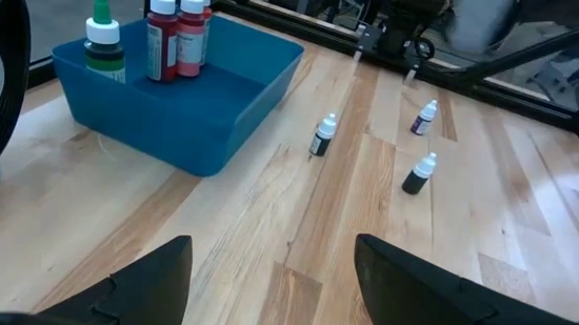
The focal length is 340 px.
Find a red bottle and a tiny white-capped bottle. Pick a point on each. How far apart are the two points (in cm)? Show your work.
Red bottle: pixel (162, 19), depth ≈ 38.4 cm
Tiny white-capped bottle: pixel (325, 130), depth ≈ 37.3 cm
Difference in the image plane ≈ 22.3 cm
Depth difference = 38.4 - 37.3 = 1.1 cm
Distance = √(difference in the image plane² + depth difference²) = √(22.3² + 1.1²) = 22.3 cm
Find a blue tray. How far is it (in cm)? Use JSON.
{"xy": [185, 120], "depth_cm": 28.4}
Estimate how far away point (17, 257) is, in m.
0.230
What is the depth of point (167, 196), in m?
0.298
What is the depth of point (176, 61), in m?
0.436
